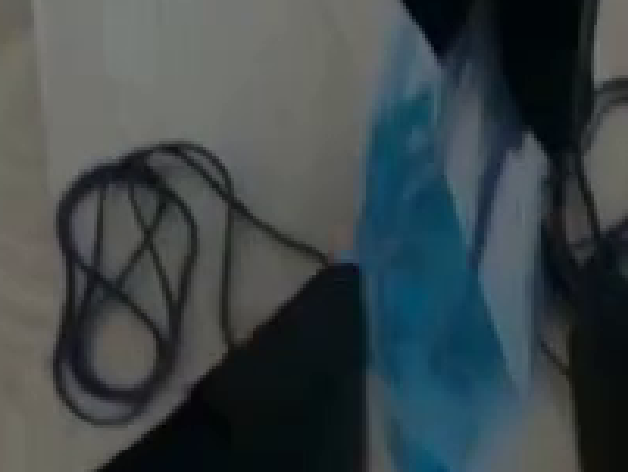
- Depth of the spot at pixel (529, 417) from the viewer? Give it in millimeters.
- 279 millimeters
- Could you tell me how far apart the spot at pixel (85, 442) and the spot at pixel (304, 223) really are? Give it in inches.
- 3.2 inches
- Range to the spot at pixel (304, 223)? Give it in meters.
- 0.291 meters
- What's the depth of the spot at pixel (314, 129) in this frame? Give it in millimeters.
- 299 millimeters
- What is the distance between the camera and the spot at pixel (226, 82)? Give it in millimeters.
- 302 millimeters
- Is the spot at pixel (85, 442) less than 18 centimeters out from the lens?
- no
